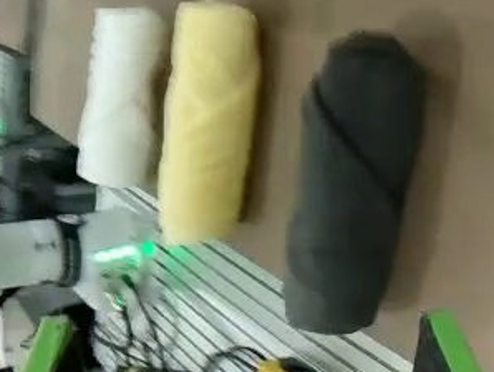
> How much is the width of the grey towel at (357, 178), in mm?
approx. 77 mm
> Estimate the camera's range to the grey towel at (357, 178). (Unit: mm)
approx. 387 mm
> wondering how long the grey towel at (357, 178) is
(Unit: mm)
approx. 210 mm
